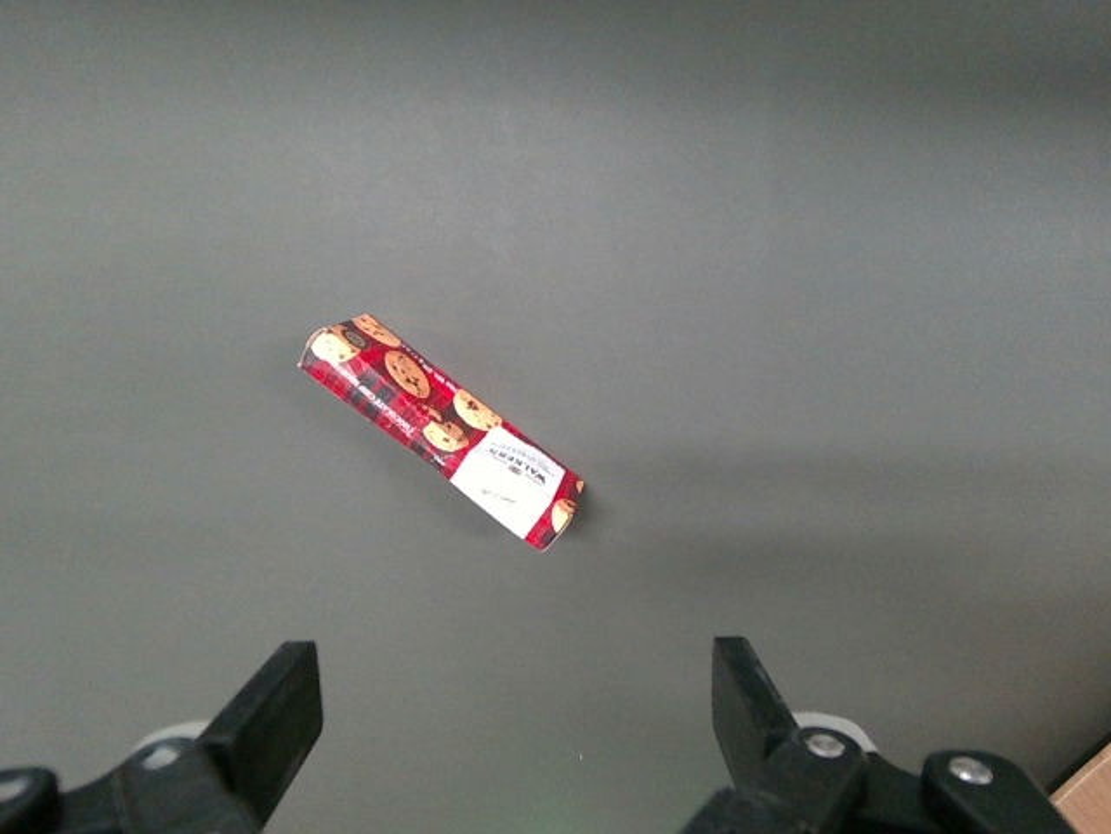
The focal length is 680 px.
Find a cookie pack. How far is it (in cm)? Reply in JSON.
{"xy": [356, 357], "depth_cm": 50.5}
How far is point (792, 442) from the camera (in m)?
0.58
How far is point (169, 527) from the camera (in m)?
0.59
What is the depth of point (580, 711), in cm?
63.5
